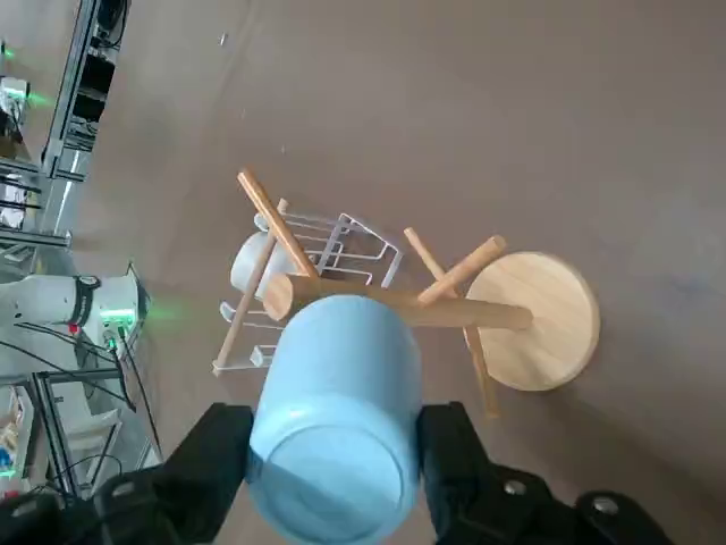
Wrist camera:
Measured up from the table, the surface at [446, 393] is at zero millimetres.
